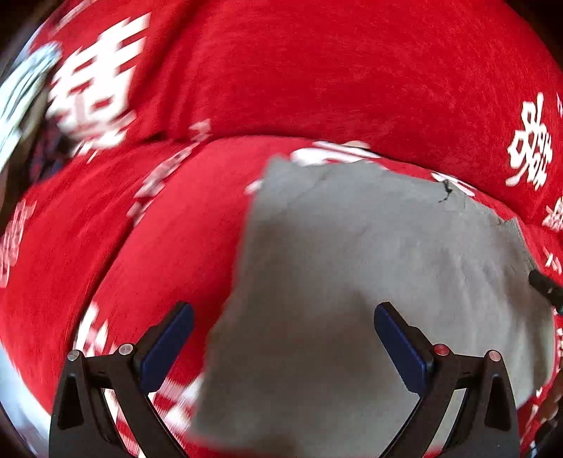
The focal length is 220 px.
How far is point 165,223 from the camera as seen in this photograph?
202 millimetres

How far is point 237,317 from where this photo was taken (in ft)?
0.437

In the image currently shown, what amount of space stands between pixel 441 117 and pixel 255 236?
286 mm

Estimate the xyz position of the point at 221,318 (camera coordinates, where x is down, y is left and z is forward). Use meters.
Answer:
(0.051, 0.041, 0.133)

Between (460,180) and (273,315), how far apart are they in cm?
38.8

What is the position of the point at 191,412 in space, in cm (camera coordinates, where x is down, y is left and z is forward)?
(11.3, 6.1, 10.0)

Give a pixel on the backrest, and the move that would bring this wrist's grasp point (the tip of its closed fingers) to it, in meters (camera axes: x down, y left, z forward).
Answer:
(335, 77), offset (-0.231, -0.062, 0.072)

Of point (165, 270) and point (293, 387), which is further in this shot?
point (165, 270)

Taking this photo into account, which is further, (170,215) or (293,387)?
(170,215)

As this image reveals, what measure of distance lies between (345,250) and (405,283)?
0.191 feet

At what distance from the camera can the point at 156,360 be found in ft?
0.218

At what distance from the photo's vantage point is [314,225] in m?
0.182

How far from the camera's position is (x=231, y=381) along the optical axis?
0.111m

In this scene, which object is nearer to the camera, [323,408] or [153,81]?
[323,408]

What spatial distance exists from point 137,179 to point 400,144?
376mm

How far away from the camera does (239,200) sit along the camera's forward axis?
0.214m

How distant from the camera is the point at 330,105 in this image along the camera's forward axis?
23.6 cm

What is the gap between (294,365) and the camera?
0.118 m

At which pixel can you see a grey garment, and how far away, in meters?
(369, 267), 0.162 meters
